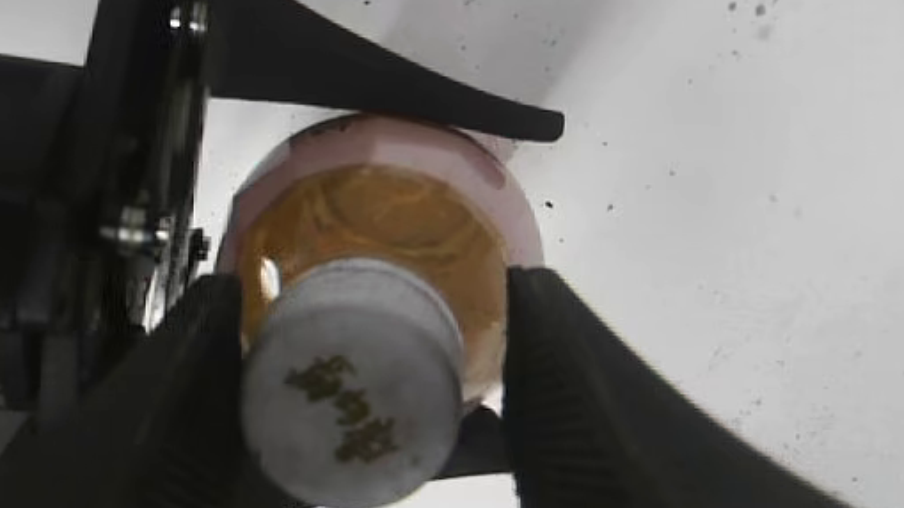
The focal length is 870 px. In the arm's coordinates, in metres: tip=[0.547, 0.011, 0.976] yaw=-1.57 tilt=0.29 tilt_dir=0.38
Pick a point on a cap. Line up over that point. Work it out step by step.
Cap: at (352, 384)
Spot straight below the gripper: (377, 341)
Error right in the image ≈ -0.001 m
Error up in the image ≈ 0.001 m
Image right, in the arm's axes = (cos(yaw), sin(yaw)) = (cos(-1.57), sin(-1.57)) = (0.001, -1.000)
Image up, in the arm's axes = (-sin(yaw), cos(yaw)) = (1.000, 0.001)
Move = error right × image right + error up × image up = -0.001 × (0.001, -1.000) + 0.001 × (1.000, 0.001) = (0.001, 0.001) m
Target = tip + move = (0.547, 0.011) + (0.001, 0.001) = (0.548, 0.012) m
Distance to move = √(0.001² + 0.001²) = 0.001 m
Lined up before the move (within 0.02 m)? 0.001 < 0.02, so yes
